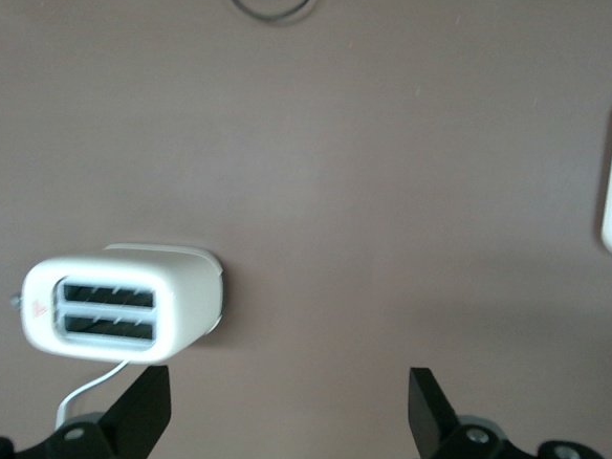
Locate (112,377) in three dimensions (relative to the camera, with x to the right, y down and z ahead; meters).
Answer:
(-0.336, 0.258, 0.702)

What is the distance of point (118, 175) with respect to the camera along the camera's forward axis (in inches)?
26.81

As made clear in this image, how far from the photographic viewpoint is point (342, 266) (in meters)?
0.628

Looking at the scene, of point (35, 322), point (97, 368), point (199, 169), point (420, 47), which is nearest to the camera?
point (35, 322)

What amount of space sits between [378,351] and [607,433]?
34.9 centimetres

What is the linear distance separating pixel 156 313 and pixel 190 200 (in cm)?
21.2

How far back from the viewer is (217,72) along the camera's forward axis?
645 millimetres

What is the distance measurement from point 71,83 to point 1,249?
0.320m

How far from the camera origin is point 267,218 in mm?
643

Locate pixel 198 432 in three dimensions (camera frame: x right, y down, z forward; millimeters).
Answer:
(-182, 344, 681)

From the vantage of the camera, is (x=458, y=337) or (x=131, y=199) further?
(x=131, y=199)

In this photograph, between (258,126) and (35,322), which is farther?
(258,126)

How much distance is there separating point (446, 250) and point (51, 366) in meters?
0.705

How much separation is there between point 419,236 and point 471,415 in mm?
286

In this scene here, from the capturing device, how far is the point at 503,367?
59.5cm

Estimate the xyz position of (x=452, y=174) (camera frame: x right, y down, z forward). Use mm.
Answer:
(215, -81, 595)

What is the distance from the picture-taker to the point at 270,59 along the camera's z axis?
630 millimetres

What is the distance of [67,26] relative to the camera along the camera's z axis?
68.3 cm

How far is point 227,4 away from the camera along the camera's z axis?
2.091 feet

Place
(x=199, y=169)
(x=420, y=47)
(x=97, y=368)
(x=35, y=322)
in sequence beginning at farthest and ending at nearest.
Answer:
(x=97, y=368) > (x=199, y=169) > (x=420, y=47) > (x=35, y=322)

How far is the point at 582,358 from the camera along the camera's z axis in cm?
57.6

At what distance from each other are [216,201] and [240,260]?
102 mm

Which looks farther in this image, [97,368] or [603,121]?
[97,368]
